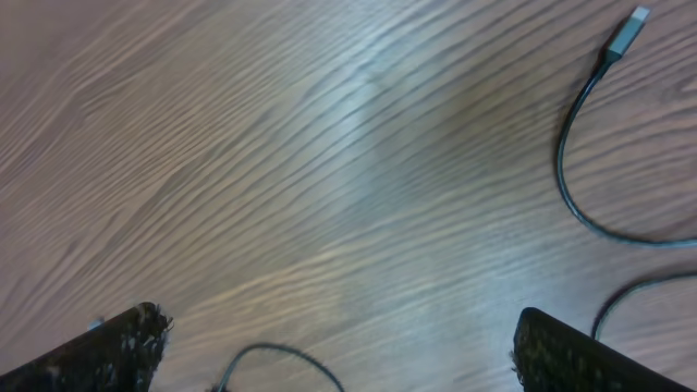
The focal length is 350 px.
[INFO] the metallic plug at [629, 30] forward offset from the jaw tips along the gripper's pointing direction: 15.4 cm
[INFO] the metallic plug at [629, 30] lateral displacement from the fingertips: 16.4 cm to the right
